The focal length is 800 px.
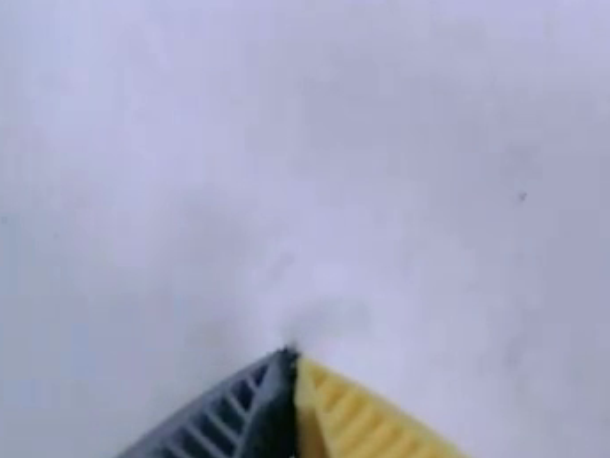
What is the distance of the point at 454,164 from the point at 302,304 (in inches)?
1.60

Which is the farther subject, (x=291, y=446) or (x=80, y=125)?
(x=80, y=125)

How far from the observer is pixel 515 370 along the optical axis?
148 millimetres

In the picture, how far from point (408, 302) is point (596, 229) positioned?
0.126 feet

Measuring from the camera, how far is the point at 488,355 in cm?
15.0

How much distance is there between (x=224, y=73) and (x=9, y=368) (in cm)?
7.3

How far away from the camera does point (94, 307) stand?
16.3cm

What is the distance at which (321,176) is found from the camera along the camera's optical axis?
0.524 feet

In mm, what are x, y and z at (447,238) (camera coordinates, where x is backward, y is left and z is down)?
(-154, -28, 2)

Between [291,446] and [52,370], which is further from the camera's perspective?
[52,370]

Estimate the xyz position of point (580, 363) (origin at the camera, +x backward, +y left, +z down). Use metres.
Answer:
(-0.147, -0.051, 0.025)

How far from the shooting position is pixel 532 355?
14.8 cm

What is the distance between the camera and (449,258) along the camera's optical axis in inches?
6.04

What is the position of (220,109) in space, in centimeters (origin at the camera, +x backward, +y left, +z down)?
(-16.5, 1.7, -2.4)

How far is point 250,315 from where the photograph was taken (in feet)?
0.517

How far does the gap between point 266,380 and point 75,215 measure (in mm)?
64

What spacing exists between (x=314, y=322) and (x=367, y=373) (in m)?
0.014

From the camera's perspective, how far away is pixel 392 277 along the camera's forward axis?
154 mm

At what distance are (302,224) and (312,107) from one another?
0.024 meters

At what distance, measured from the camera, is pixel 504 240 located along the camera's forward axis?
0.152 meters
